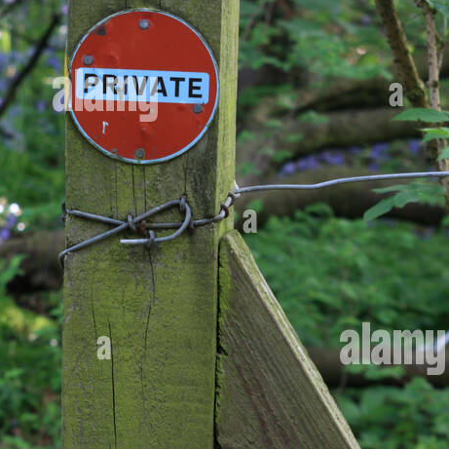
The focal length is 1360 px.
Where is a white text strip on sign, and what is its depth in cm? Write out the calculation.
Location: (142, 85)
Endpoints: (75, 83), (209, 88)
Apparent span = √((209 - 75)² + (88 - 83)²) = 134 px
Physical span ≈ 8.9 cm
Distance from the camera = focal length · physical span / apparent span = 1360 · 8.9 / 134 = 90.3 cm
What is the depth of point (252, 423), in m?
0.92
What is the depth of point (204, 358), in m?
0.92
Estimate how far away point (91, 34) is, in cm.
90.3
